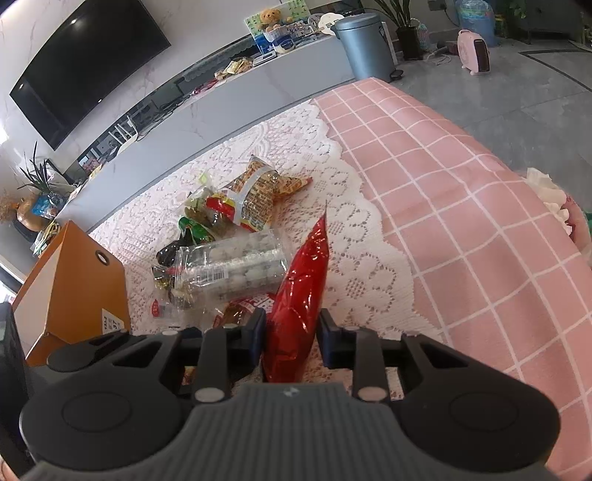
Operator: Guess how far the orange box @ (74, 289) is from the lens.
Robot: 8.8 inches
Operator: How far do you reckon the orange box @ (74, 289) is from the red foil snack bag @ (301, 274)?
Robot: 10.0 inches
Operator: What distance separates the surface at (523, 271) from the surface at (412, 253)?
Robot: 3.7 inches
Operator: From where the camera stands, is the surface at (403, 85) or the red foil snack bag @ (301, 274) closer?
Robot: the red foil snack bag @ (301, 274)
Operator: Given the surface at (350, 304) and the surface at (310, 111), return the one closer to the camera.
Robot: the surface at (350, 304)
